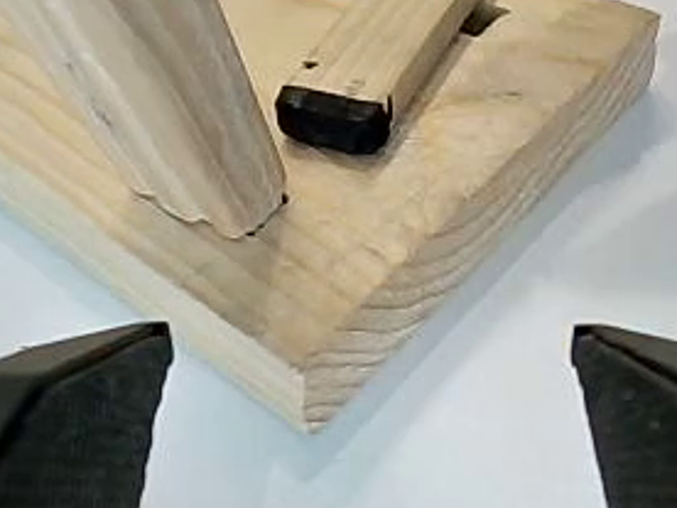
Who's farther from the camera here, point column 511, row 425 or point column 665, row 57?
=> point column 665, row 57
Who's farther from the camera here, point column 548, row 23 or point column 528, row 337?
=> point column 548, row 23
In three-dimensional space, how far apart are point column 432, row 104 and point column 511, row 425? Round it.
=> around 8 centimeters
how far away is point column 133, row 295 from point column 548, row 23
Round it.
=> around 12 centimeters
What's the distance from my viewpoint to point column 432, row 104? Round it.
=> around 18 centimeters
